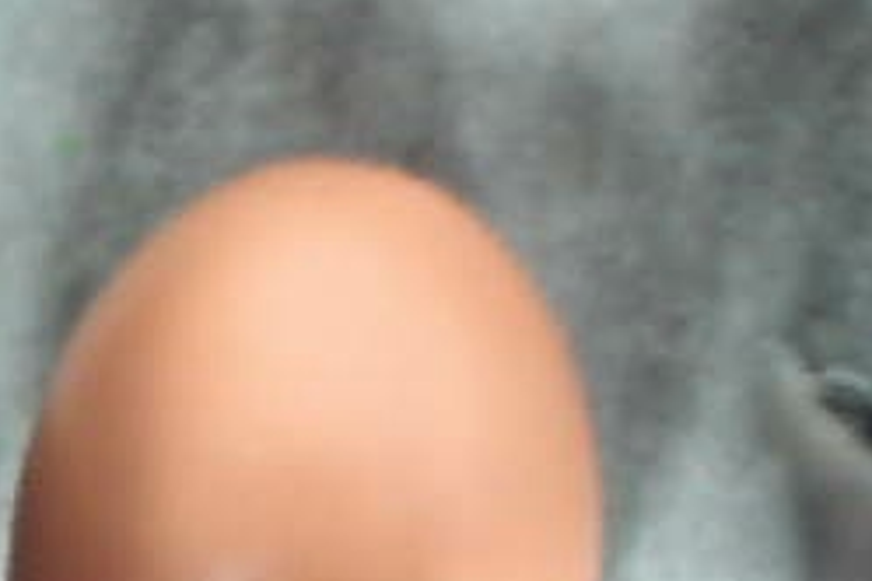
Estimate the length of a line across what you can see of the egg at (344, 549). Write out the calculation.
True size ≈ 4.2 cm
Edge pixels: (12, 549), (600, 549)
Size in pixels = 600 - 12 = 588 px
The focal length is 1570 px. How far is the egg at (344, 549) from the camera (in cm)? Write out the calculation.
Distance from the camera = focal length * true size / size in pixels = 1570 * 4.2 / 588 = 11.2 cm
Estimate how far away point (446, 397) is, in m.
0.106
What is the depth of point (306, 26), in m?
0.138
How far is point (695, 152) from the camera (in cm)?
13.5
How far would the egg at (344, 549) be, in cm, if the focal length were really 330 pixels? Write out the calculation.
Distance from the camera = focal length * true size / size in pixels = 330 * 4.2 / 588 = 2.4 cm
